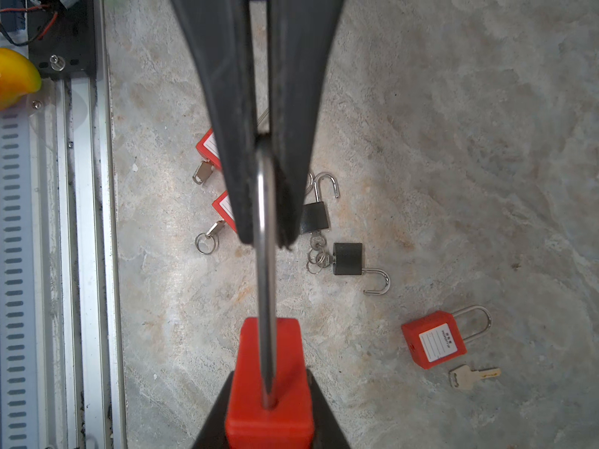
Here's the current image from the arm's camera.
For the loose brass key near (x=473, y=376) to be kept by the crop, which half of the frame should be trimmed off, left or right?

left

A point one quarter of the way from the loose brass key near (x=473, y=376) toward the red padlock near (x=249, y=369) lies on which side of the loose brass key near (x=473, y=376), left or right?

left

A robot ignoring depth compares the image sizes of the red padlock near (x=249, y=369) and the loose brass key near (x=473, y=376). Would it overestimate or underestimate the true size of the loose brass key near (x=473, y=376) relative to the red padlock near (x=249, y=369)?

underestimate

